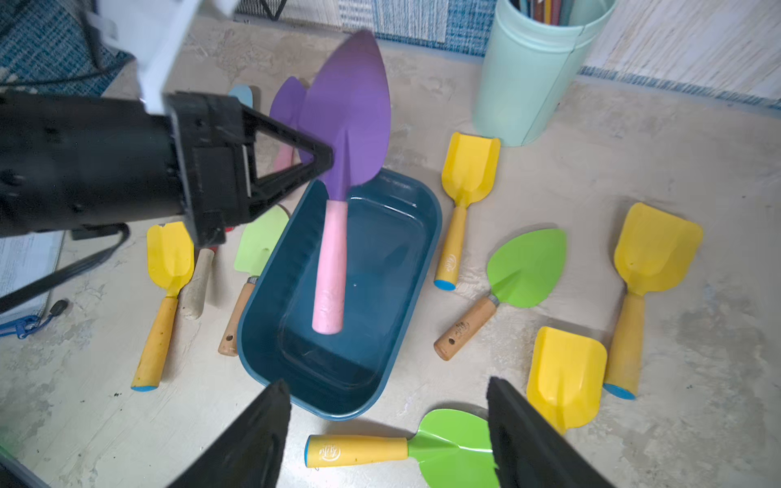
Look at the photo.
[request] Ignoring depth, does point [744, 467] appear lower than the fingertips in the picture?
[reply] yes
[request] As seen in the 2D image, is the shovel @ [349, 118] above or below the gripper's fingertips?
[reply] above
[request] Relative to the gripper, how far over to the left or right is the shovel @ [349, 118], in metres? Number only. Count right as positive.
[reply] -0.031
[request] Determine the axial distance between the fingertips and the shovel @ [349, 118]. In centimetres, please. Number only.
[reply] 17.4
